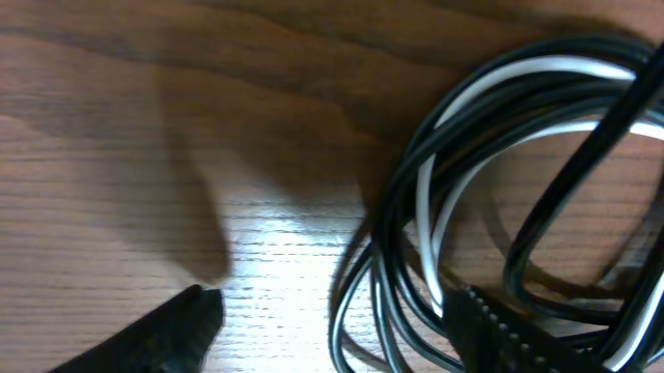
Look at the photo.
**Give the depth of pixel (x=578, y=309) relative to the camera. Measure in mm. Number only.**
111

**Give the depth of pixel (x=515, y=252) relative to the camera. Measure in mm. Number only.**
90

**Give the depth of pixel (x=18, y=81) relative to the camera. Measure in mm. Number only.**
79

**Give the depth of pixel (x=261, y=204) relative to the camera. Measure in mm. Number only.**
94

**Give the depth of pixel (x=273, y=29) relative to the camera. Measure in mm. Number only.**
79

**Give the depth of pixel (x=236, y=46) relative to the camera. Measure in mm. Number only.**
80

